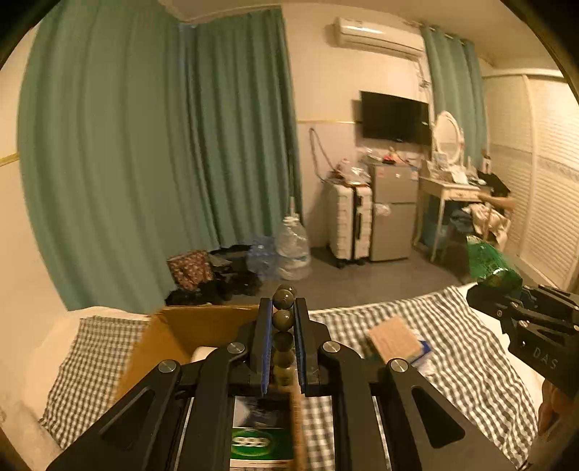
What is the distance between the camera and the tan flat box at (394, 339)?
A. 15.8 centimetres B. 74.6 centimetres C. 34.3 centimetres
C.
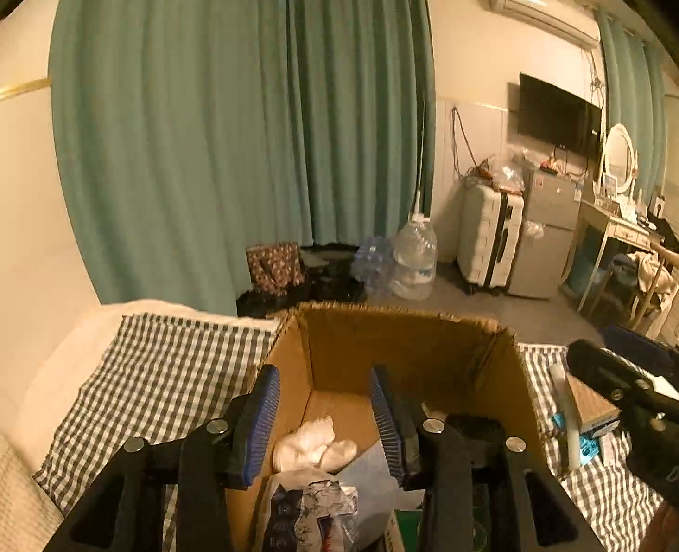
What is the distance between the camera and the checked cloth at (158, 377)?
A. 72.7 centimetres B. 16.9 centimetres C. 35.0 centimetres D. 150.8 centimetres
C.
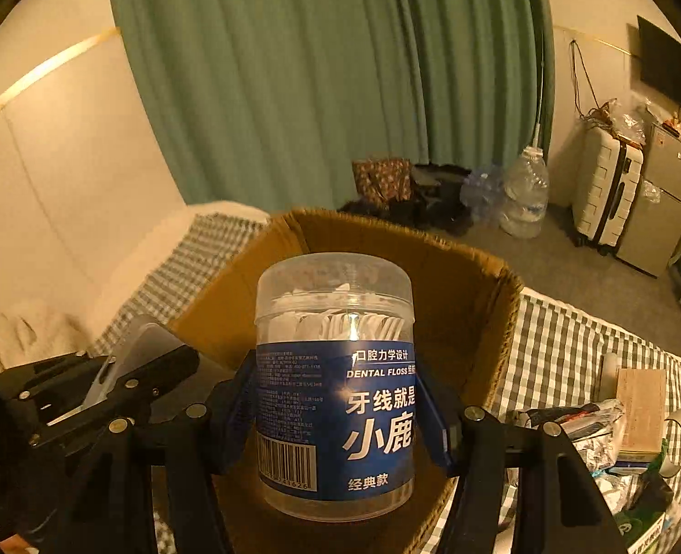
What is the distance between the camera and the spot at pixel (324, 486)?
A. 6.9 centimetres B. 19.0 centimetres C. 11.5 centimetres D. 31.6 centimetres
A.
